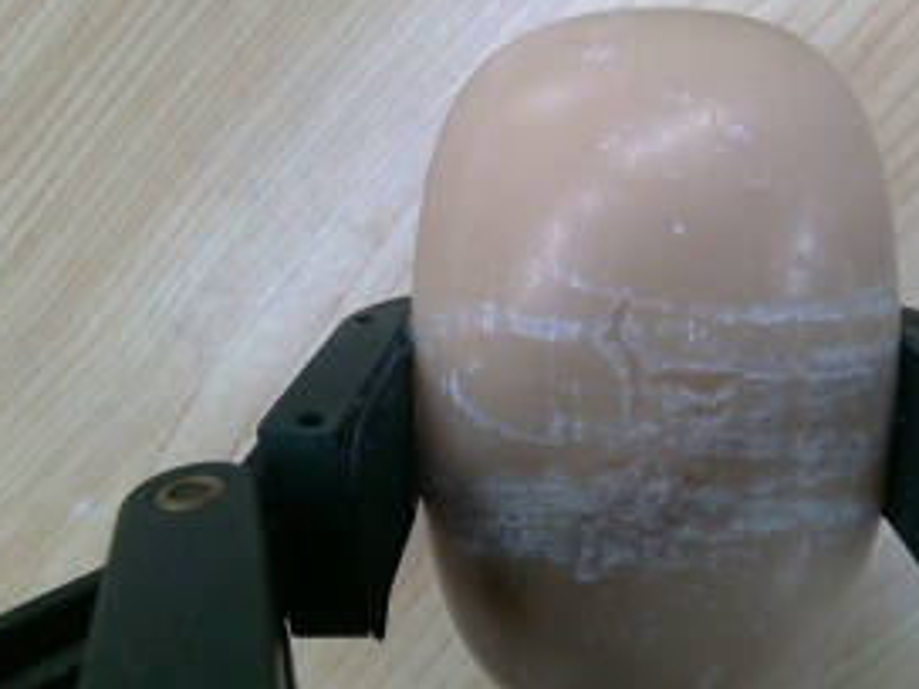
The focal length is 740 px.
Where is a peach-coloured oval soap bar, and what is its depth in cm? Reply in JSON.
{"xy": [653, 275], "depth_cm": 6.5}
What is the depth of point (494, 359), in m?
0.069
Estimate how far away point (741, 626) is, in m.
0.074
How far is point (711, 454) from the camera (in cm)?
6.8
